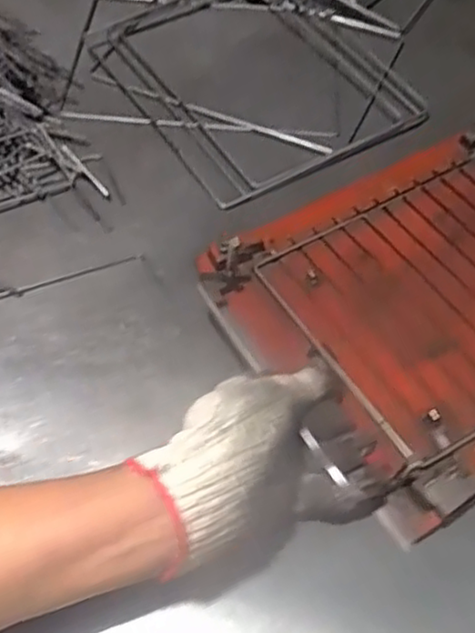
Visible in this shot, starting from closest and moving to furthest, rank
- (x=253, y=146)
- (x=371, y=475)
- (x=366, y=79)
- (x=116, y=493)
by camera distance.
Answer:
(x=116, y=493) → (x=371, y=475) → (x=253, y=146) → (x=366, y=79)

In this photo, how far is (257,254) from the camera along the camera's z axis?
50.9 centimetres

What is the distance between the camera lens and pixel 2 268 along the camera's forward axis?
1.648 ft

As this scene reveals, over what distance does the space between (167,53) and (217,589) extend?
0.503 meters

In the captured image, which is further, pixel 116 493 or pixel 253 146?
pixel 253 146

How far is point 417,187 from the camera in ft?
1.840

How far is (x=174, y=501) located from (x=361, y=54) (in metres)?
0.515

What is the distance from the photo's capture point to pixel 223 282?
0.492 metres

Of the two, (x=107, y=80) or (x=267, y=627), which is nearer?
(x=267, y=627)

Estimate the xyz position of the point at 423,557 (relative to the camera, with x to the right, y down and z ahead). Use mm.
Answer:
(108, 141, 402)

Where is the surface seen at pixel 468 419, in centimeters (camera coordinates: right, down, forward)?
(14.7, 6.7, 44.7)

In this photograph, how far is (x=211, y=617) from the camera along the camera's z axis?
378mm

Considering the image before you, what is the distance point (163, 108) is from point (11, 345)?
0.853 ft

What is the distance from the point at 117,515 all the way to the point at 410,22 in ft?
1.934

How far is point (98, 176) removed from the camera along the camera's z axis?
1.861ft

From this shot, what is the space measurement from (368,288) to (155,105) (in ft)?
0.832

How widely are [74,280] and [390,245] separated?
0.238 metres

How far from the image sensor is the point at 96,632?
37.5 cm

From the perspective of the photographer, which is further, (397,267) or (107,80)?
(107,80)

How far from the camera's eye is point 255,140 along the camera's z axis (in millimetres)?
598

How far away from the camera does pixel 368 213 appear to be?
543 mm

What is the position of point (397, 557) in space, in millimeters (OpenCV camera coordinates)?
(93, 141, 401)

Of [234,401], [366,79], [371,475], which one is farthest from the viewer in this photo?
[366,79]
